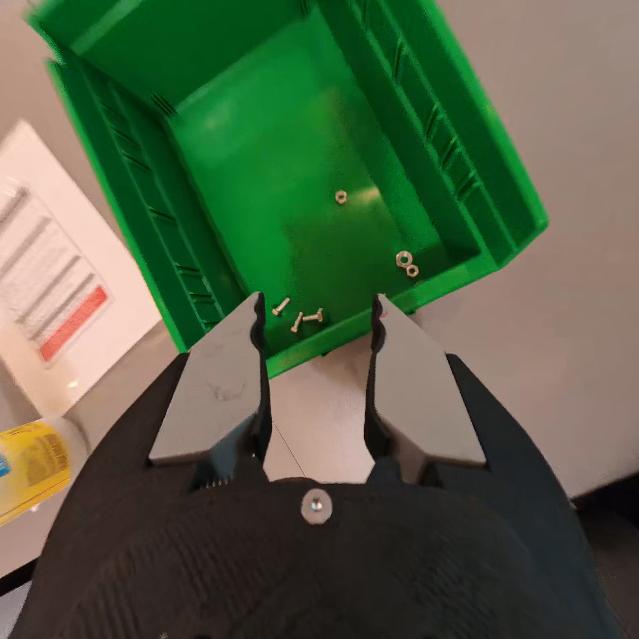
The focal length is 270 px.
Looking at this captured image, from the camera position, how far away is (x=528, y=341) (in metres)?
0.23

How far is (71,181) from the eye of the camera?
29.7cm

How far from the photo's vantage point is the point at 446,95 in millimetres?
151

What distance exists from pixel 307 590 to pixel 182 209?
264mm

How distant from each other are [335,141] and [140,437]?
10.52 inches

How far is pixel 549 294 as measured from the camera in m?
0.22

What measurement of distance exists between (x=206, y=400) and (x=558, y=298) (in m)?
0.28

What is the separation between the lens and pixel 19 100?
0.30 metres

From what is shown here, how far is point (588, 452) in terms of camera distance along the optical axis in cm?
22.3

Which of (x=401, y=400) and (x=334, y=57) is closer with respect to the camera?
(x=401, y=400)

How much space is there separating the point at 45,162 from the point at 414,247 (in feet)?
1.35

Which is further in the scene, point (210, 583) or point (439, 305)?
point (439, 305)

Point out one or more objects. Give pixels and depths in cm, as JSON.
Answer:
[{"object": "yellow-labelled bottle", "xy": [31, 463], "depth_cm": 25.7}, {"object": "green bin", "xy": [460, 145], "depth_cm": 15.8}, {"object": "white laminated sheet", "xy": [52, 263], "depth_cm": 30.5}]

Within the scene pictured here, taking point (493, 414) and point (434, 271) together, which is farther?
point (434, 271)

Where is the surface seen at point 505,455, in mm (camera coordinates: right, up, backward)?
(43, -31, -62)

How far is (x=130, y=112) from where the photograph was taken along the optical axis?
0.23 m

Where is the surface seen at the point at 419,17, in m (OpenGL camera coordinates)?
(0.054, 0.161, -0.143)

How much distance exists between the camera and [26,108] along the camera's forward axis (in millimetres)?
303
